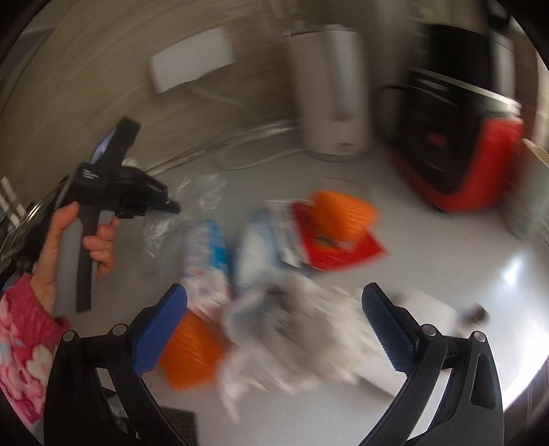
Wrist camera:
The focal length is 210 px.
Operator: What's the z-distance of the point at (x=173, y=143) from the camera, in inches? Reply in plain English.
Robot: Around 20.6 inches.
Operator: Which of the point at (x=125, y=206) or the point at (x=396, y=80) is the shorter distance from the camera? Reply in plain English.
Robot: the point at (x=125, y=206)
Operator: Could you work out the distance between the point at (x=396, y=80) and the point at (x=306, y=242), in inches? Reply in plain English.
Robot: About 14.0 inches apart.
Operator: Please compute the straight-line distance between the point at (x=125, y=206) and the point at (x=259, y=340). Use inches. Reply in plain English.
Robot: Estimated: 8.7 inches.
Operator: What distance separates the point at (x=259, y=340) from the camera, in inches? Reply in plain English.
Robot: 6.7 inches or so.
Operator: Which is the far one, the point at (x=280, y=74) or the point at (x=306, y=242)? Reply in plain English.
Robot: The point at (x=280, y=74) sits farther back.
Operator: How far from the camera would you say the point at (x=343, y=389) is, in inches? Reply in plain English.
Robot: That's 5.7 inches.
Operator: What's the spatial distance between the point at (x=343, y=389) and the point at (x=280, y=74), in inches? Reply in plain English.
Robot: Roughly 23.8 inches.
